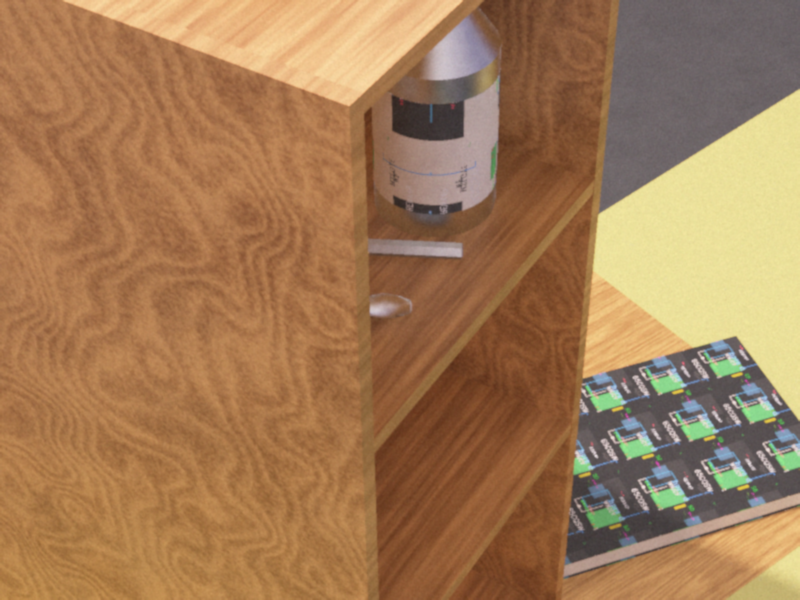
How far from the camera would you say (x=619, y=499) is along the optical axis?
1.164m

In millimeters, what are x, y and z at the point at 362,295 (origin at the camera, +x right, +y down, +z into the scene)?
(-15, -2, 649)

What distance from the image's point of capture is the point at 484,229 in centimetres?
81.9

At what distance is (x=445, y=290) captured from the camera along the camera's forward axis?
786 millimetres

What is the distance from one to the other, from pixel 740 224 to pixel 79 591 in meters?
0.707

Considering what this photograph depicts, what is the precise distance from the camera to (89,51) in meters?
0.644

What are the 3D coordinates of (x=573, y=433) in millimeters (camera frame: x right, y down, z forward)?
(106, 81, 986)

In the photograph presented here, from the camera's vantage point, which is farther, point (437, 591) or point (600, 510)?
point (600, 510)

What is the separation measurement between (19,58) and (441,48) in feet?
0.634

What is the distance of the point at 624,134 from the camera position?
2608mm

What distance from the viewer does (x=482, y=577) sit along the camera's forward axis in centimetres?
112.4

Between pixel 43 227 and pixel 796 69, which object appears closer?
pixel 43 227

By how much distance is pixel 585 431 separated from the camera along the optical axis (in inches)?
47.73

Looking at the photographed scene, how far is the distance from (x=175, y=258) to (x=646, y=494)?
0.567 m

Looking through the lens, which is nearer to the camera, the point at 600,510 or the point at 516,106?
the point at 516,106

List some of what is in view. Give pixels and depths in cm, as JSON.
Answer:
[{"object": "book", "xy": [678, 454], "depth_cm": 119.5}]

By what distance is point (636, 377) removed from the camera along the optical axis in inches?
49.33

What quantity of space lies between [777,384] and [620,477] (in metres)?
0.175
